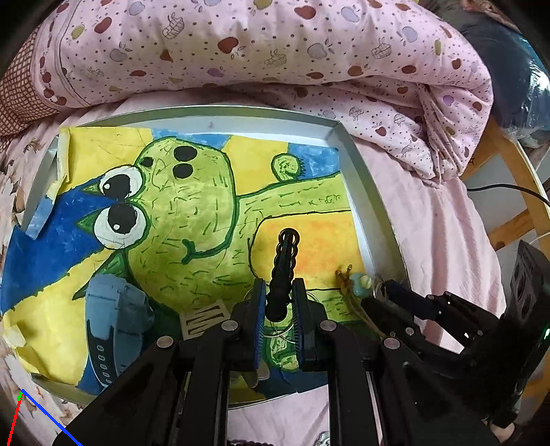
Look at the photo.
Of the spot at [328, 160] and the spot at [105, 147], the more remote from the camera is the spot at [328, 160].
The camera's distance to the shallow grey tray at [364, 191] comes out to 0.213 metres.
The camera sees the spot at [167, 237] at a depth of 0.155 metres.
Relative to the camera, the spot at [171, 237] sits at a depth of 0.156 metres.
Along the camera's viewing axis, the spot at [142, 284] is 0.135 metres out.
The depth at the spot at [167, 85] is 0.186 metres.
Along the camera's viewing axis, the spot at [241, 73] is 0.174 metres out.
